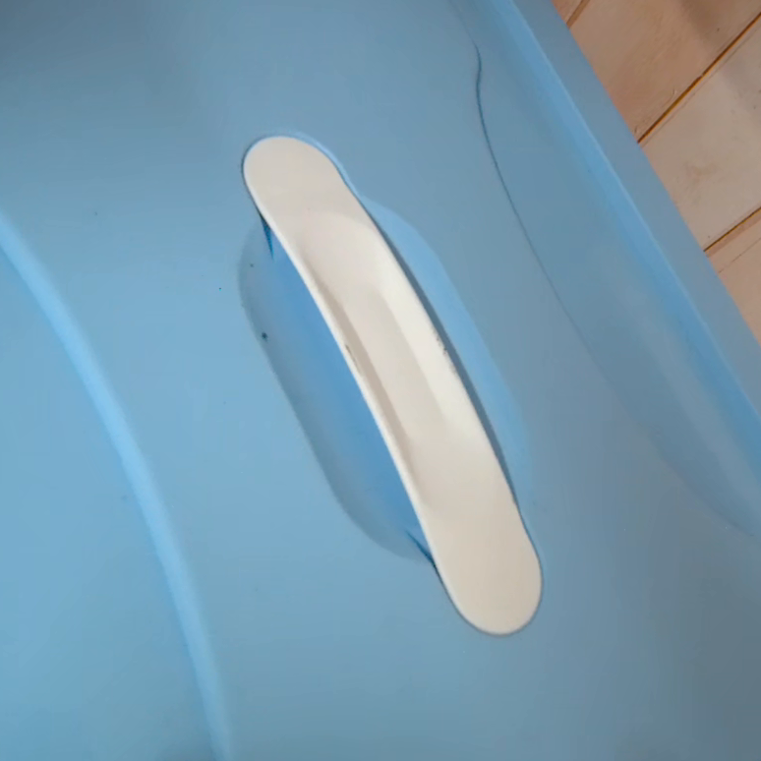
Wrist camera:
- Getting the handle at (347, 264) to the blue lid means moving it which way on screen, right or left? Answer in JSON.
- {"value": "left"}
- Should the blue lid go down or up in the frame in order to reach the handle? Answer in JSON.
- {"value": "up"}
